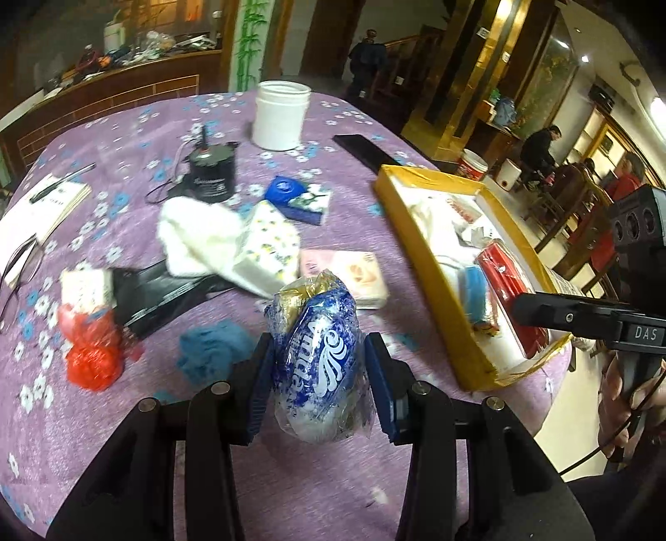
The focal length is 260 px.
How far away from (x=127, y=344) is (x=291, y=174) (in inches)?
11.32

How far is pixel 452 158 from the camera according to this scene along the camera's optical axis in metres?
2.02

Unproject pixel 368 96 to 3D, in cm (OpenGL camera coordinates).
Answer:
(62.9, 231.2, -274.4)

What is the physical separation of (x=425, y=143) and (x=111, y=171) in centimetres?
228.6

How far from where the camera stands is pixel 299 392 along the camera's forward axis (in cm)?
9.5

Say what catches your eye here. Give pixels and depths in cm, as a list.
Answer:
- teal cloth (212,350): 15.1 cm
- white jar (284,113): 33.1 cm
- black pouch (161,291): 17.1 cm
- blue pack (300,199): 27.8 cm
- pink pack (353,274): 23.0 cm
- white towel (196,242): 17.0 cm

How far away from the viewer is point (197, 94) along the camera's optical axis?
86.3 centimetres

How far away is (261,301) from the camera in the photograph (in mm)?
222

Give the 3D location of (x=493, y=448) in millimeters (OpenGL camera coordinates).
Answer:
(46, -47, -45)

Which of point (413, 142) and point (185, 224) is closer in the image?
point (185, 224)

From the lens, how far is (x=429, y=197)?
0.36 metres

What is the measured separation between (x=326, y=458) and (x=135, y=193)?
363 millimetres

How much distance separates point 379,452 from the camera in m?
0.16

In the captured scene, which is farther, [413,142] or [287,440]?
[413,142]

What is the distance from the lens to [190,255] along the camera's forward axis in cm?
17.4

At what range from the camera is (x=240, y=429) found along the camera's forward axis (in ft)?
0.20

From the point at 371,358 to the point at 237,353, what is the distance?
3.69 inches

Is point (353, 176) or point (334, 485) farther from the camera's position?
point (353, 176)
